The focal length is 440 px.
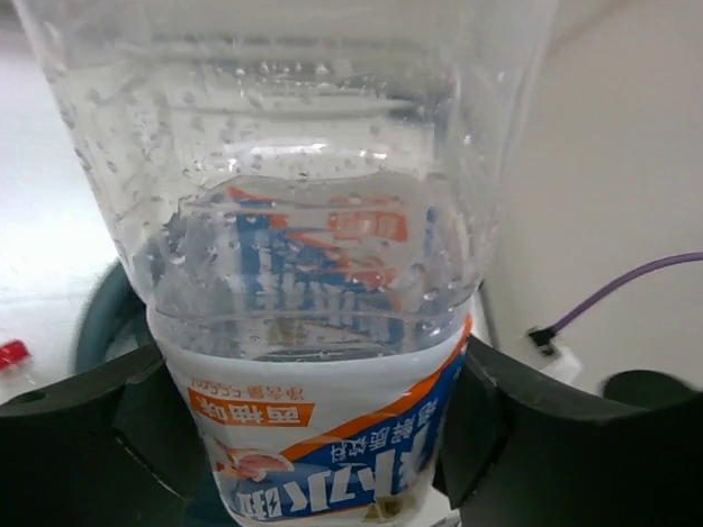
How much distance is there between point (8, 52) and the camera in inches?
18.55

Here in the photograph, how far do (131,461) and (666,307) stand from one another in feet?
2.506

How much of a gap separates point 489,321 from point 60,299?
0.739 metres

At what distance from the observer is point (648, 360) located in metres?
0.678

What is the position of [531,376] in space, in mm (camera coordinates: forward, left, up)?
(89, -36, -23)

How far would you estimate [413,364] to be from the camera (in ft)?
0.285

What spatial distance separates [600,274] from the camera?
2.379 ft

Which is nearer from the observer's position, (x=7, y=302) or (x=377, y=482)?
(x=377, y=482)

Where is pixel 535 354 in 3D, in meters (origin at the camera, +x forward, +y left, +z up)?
(0.391, -0.163, -0.081)

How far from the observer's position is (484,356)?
0.101 m

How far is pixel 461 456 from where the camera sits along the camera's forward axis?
0.106 meters

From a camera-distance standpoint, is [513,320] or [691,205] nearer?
[691,205]

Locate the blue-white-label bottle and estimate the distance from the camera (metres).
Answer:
[326,366], 0.085 metres

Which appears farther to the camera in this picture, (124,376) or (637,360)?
(637,360)

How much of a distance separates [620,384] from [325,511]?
259mm

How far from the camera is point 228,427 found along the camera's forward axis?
3.66 inches

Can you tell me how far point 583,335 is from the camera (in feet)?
2.476

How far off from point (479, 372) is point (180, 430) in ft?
0.237
